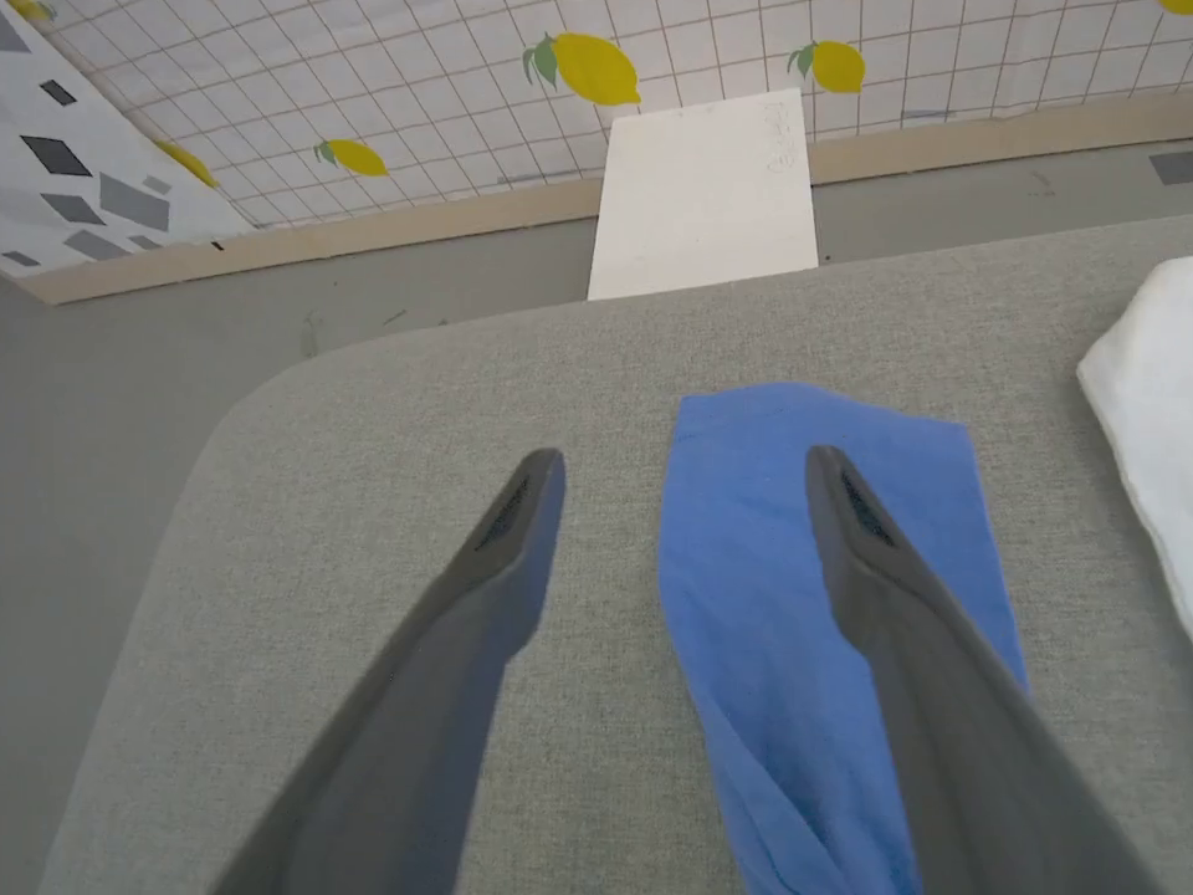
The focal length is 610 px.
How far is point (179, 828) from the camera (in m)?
0.22
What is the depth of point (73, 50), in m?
0.65
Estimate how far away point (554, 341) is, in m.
0.29
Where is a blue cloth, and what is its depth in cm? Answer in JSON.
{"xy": [777, 673], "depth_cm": 18.9}
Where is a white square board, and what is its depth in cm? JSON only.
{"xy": [705, 219], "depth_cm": 61.6}
